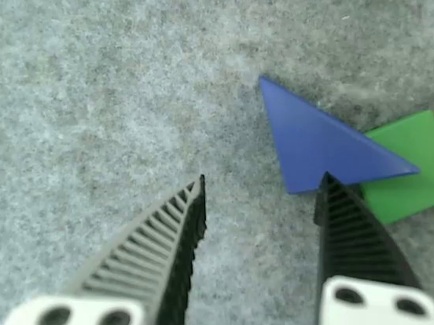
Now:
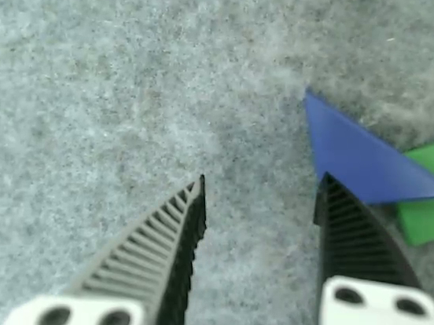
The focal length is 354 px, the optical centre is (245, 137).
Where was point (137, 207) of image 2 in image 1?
[102, 208]
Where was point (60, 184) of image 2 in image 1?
[23, 190]
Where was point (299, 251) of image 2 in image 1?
[269, 239]
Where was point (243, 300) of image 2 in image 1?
[215, 292]
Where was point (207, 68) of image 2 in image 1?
[161, 61]
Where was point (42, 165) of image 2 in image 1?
[2, 172]
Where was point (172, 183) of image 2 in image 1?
[135, 180]
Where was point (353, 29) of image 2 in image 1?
[307, 10]
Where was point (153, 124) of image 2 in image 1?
[111, 122]
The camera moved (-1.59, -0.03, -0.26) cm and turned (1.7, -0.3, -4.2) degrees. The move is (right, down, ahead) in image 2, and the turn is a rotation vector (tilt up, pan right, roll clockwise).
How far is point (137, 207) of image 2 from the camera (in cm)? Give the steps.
Match in image 1: (102, 208)
Lens distortion: small
Corrected for the turn = (102, 208) rotated by (-1.7, 0.3, 4.2) degrees = (98, 208)
Disparity in x = 98 − 137 = -39 px
Pixels from centre = 98 − 245 = -147 px
Depth = (focal length × move right − pixels from centre × move ahead) / disparity = (354 × (-1.59) − (-147) × (-0.26)) / (-39) = (-562.86 − 38.22) / (-39) = -601.08 / (-39) = 15.4 cm
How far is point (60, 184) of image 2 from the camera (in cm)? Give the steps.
Match in image 1: (23, 190)
Lens distortion: small
Corrected for the turn = (23, 190) rotated by (-1.7, 0.3, 4.2) degrees = (21, 184)
Disparity in x = 21 − 60 = -39 px
Pixels from centre = 21 − 245 = -224 px
Depth = (focal length × move right − pixels from centre × move ahead) / disparity = (354 × (-1.59) − (-224) × (-0.26)) / (-39) = (-562.86 − 58.24) / (-39) = -621.1 / (-39) = 15.9 cm
